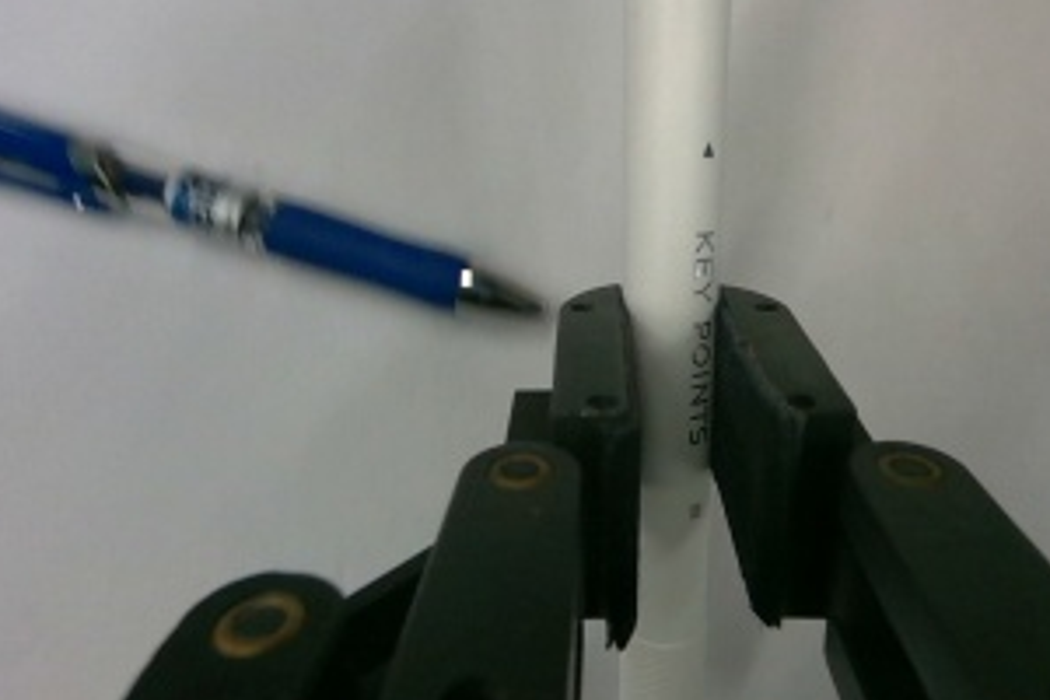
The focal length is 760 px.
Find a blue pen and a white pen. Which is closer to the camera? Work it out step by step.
Blue pen: pixel (197, 204), depth ≈ 14.4 cm
White pen: pixel (677, 176), depth ≈ 8.2 cm
Depths: 8.2 < 14.4
Answer: white pen
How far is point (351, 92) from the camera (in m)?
0.15
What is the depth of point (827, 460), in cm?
7.1
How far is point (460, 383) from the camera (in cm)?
14.8
